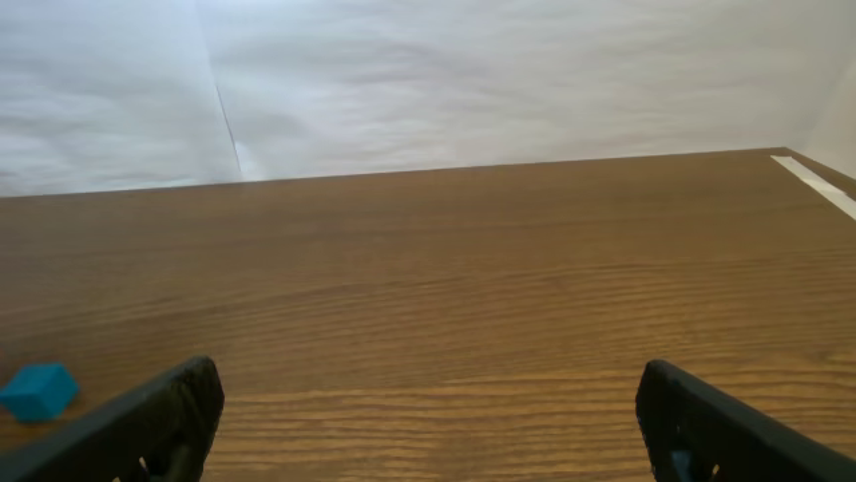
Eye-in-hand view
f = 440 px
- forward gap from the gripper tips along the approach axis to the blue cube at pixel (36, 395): 130 millimeters
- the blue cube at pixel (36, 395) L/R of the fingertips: left
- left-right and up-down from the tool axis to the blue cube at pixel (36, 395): 262 millimeters to the left; 151 millimeters down
